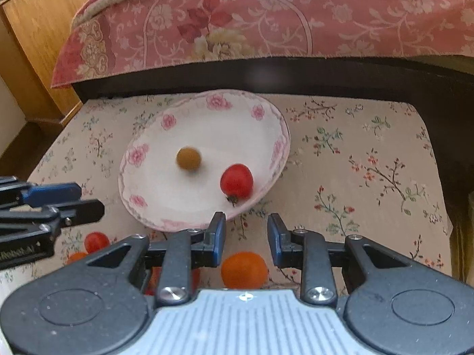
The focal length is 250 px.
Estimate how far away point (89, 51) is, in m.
0.372
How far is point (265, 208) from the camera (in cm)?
22.4
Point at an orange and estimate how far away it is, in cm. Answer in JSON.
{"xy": [244, 269], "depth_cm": 16.7}
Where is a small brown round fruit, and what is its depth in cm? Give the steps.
Position in the image: (189, 159)
Edges: (185, 169), (192, 147)
Span in the image = √((192 - 185)² + (169 - 147)²) = 23 px
Actual span ≈ 2.4 cm
Depth = focal length · actual span / span in the image = 250 · 2.4 / 23 = 26.1 cm
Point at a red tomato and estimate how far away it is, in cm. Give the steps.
Position in the image: (236, 179)
Edges: (221, 190), (252, 175)
Span in the image = √((252 - 221)² + (190 - 175)²) = 34 px
Actual span ≈ 2.9 cm
Depth = focal length · actual span / span in the image = 250 · 2.9 / 34 = 21.3 cm
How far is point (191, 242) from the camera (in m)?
0.099
